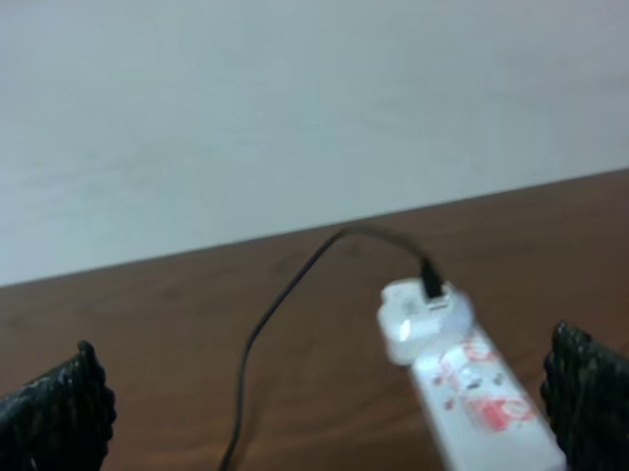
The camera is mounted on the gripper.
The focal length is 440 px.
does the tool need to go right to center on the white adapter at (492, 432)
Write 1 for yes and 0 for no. 1
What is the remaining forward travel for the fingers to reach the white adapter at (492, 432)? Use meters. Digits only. 0.126
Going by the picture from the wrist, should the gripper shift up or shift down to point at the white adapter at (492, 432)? down
